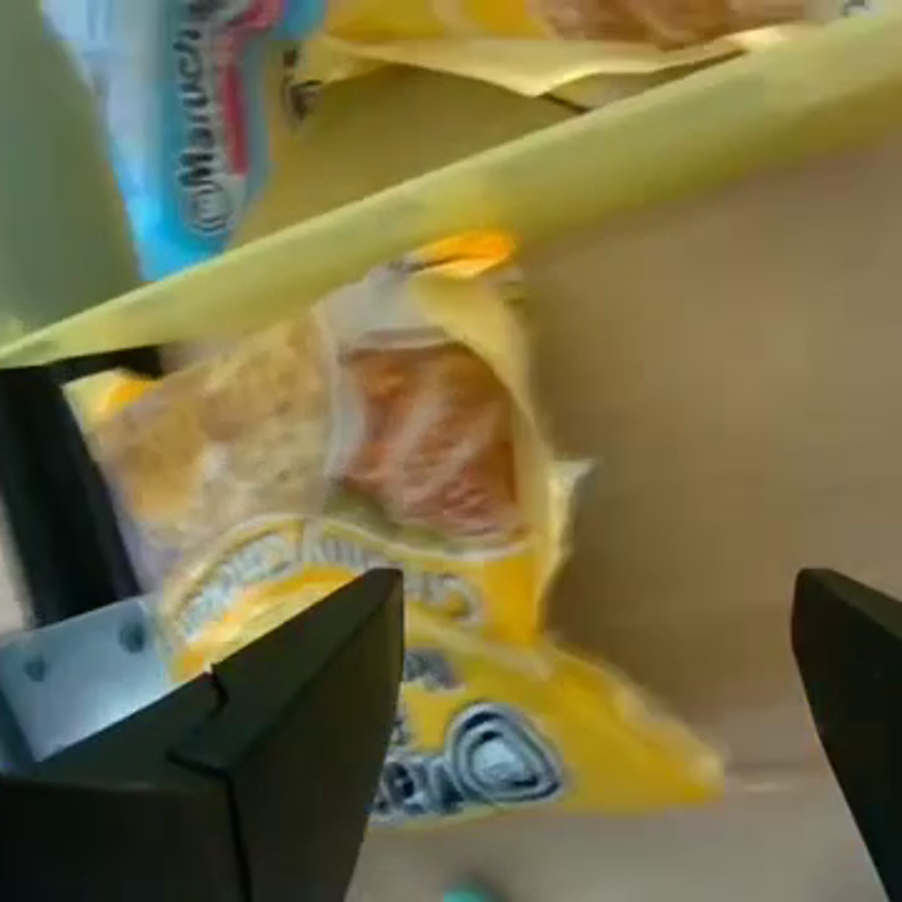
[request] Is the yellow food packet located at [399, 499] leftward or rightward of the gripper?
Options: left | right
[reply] left
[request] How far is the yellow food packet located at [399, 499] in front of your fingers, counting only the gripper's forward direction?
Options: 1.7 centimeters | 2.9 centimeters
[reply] 2.9 centimeters
